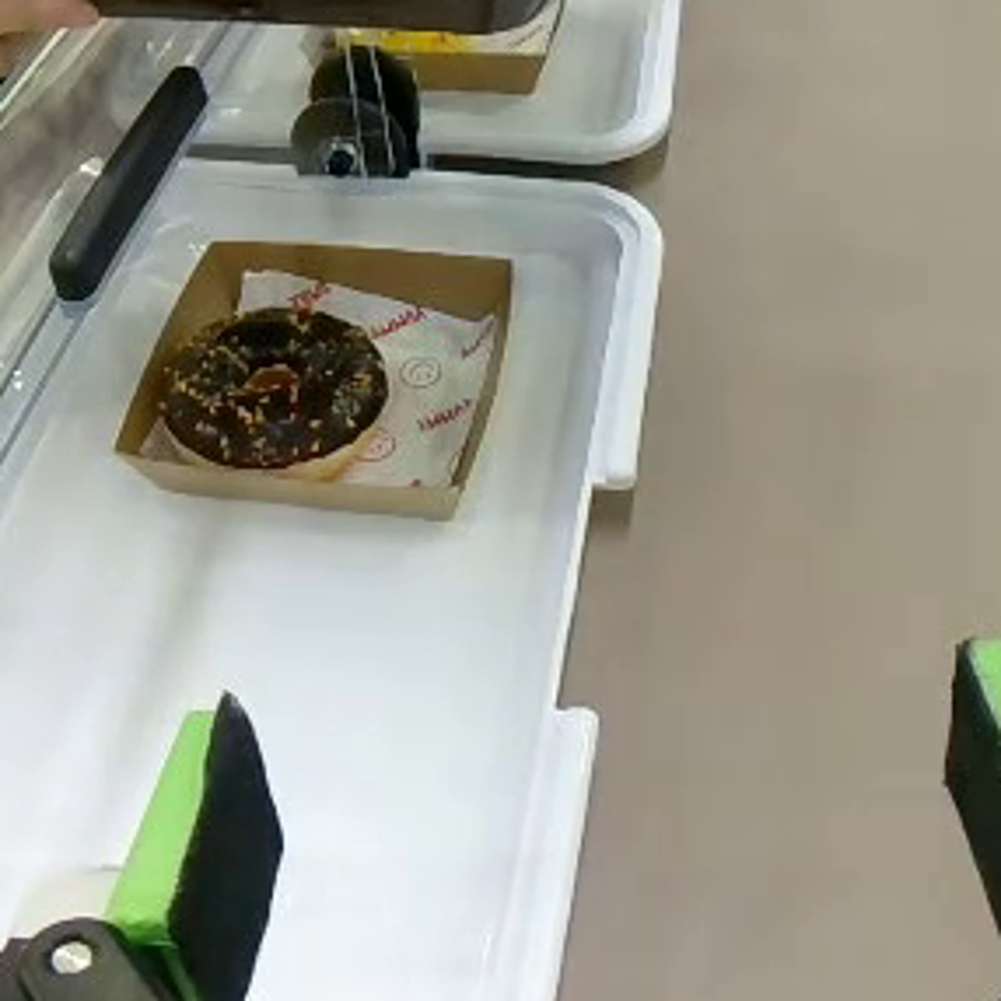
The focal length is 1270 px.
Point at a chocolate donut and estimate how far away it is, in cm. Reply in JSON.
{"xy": [278, 390], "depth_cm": 51.1}
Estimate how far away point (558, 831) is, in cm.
37.2
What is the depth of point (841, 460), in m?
0.509
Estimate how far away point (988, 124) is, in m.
0.677
